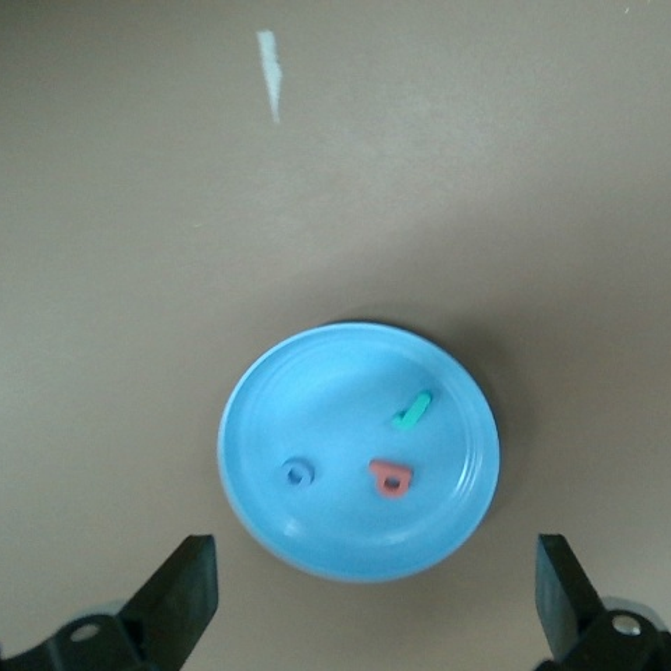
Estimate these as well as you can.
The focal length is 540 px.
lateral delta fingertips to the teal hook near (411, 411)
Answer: It's 0.009m to the right.
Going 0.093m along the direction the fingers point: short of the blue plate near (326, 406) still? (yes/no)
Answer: Yes.
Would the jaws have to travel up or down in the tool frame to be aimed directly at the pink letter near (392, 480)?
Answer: It's down.
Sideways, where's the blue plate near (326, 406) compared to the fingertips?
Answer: 0.052m to the left.
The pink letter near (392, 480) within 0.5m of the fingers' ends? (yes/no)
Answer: Yes.
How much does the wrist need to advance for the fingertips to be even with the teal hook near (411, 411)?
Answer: 0.218m more.
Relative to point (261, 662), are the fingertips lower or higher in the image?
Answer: In the image, the fingertips appear higher than point (261, 662).
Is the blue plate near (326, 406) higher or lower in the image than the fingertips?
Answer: The blue plate near (326, 406) is higher in the image.
